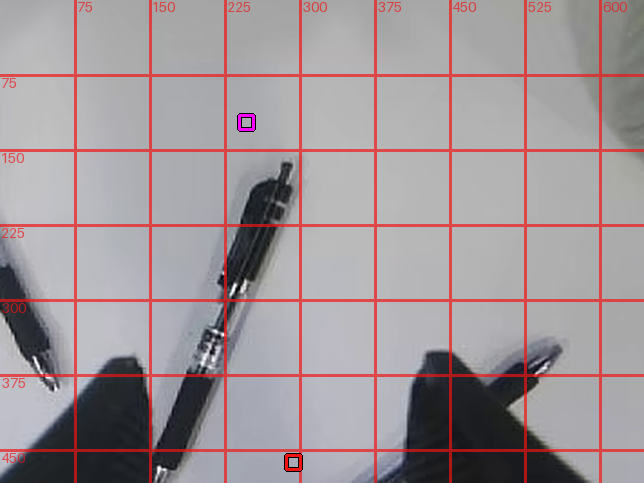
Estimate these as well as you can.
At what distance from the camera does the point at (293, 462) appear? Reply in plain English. The scene depth at the point at (293, 462) is 14 in.
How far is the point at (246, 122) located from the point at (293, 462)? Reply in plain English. The 3D distance between the point at (246, 122) and the point at (293, 462) comes to 6 in.
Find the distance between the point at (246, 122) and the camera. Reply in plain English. The distance between the lens and the point at (246, 122) is 15 in.
